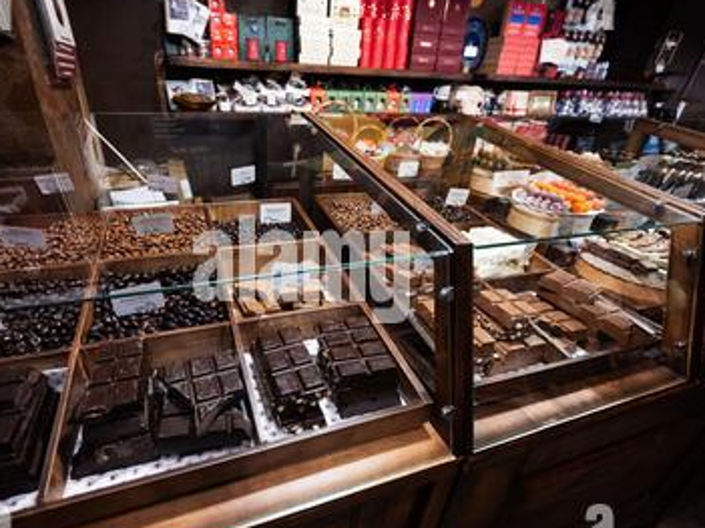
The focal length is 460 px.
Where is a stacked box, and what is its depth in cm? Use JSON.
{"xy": [517, 41], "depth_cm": 204.1}
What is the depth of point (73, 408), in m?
0.77
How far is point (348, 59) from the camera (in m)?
1.81
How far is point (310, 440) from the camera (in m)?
0.75
